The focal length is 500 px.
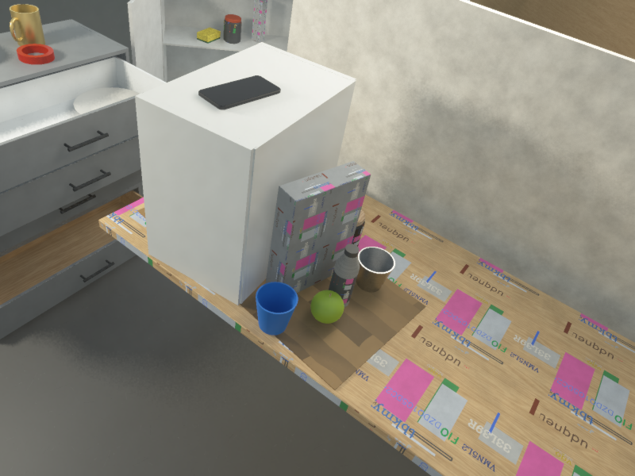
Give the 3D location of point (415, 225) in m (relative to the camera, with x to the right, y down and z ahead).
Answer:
(0.280, -0.035, 1.414)

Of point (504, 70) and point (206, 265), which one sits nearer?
point (206, 265)

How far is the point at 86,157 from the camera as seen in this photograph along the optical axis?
4.986ft

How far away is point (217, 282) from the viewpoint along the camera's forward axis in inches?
42.65

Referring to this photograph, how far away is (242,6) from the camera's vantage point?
8.190 feet

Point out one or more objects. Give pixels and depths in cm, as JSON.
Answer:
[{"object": "phone", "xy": [239, 92], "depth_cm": 95.9}, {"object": "cup", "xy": [375, 263], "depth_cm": 121.0}]

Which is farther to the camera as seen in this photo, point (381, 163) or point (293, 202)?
point (381, 163)

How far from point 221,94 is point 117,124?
742 mm

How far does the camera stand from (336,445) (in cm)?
158.7

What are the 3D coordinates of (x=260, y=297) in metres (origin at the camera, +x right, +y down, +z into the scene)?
(-0.119, 0.125, 1.038)

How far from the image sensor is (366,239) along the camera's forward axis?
1.332 meters

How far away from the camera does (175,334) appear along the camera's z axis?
1798 millimetres

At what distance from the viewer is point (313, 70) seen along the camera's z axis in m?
1.114

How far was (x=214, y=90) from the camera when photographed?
949 millimetres

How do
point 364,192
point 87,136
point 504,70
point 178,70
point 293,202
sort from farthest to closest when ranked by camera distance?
point 178,70
point 87,136
point 504,70
point 364,192
point 293,202

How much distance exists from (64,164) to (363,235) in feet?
2.929

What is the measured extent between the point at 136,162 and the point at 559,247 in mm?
1350

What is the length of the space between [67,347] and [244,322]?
3.133 feet
